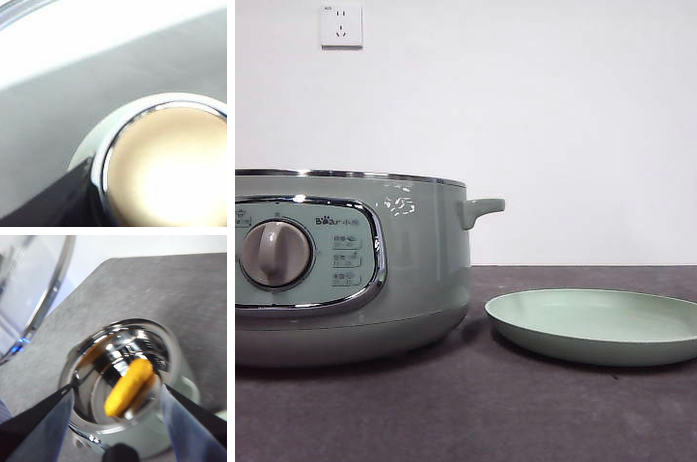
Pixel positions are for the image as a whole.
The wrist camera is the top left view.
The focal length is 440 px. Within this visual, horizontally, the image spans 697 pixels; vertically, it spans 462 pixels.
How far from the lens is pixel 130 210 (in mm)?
106

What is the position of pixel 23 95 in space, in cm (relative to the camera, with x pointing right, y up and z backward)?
(-14.5, 3.2, -75.8)

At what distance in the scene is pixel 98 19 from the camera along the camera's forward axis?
0.764 meters

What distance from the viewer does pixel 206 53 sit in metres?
0.750

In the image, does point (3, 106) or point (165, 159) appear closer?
point (165, 159)

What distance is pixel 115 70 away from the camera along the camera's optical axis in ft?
2.498

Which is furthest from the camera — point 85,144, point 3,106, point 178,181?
point 3,106

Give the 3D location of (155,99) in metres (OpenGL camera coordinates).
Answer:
(0.011, 0.004, -0.122)

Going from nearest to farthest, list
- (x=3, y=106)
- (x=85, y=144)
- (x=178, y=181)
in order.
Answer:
(x=178, y=181), (x=85, y=144), (x=3, y=106)

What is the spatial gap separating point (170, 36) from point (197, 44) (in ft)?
0.191

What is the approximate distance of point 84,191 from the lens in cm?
10.9

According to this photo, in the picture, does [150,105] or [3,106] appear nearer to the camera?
[150,105]

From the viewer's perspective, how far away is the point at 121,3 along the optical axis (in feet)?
2.503

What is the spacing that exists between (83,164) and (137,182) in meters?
0.023

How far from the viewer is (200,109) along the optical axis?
0.116 metres

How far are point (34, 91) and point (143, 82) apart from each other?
18.2cm

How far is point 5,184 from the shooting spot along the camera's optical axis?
608 mm

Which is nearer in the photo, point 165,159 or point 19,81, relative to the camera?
point 165,159

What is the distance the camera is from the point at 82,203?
0.108 m

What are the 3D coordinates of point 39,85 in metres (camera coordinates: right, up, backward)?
(-0.123, 0.049, -0.772)

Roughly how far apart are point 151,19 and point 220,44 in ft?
0.448
